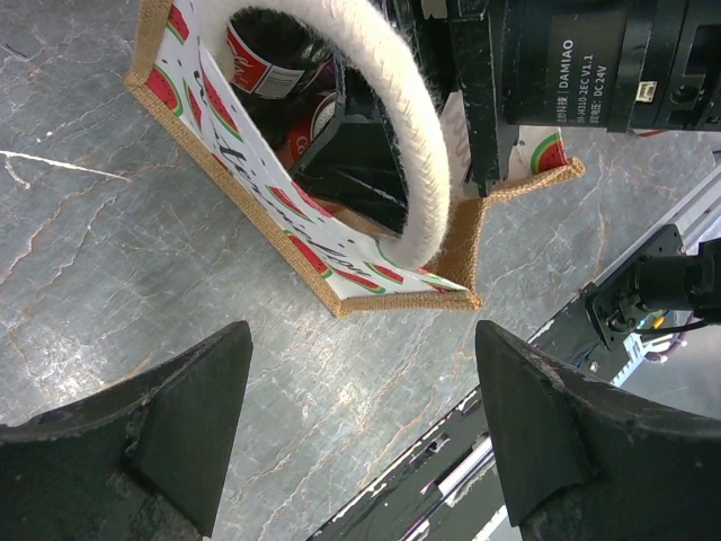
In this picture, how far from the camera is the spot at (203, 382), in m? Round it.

0.10 m

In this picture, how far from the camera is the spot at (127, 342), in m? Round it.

0.28 m

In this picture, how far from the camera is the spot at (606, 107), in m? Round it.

0.13 m

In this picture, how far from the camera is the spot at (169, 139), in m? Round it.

0.30 m

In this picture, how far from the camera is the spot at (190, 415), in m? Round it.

0.10 m

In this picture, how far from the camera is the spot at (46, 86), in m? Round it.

0.27 m

